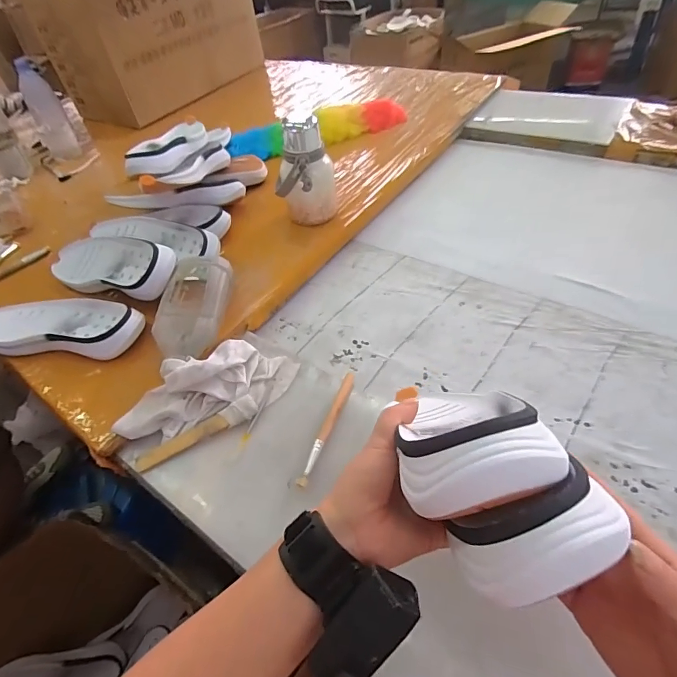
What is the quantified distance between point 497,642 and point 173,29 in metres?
1.738

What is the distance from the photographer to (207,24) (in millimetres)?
1431

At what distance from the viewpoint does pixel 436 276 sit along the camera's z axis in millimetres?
763

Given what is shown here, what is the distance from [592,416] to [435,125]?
2.780 feet

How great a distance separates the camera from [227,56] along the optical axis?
154.6 cm

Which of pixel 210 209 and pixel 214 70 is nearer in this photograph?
pixel 210 209

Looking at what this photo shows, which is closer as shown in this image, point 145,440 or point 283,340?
point 145,440

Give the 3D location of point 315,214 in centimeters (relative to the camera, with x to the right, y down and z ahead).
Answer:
(-4.6, -24.4, 83.3)

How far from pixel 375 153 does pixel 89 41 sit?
93.3 centimetres

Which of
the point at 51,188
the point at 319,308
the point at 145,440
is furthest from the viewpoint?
the point at 51,188

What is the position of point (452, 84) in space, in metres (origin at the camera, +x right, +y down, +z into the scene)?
(0.336, -0.749, 1.245)

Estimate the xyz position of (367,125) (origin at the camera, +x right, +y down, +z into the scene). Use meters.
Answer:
(0.077, -0.559, 1.112)

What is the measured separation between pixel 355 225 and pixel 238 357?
1.354 feet

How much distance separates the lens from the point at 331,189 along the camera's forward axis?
81.8 cm

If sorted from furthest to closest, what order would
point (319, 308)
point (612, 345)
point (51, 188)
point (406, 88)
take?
point (406, 88) > point (51, 188) > point (319, 308) > point (612, 345)

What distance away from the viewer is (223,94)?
160.7cm

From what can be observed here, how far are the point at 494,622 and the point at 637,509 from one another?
0.202m

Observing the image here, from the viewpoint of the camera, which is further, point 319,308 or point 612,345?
point 319,308

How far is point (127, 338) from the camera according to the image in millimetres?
632

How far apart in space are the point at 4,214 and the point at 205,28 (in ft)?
3.136

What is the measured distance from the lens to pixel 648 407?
1.781 feet

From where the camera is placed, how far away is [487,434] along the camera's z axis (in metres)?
0.233

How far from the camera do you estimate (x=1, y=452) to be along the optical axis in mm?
700
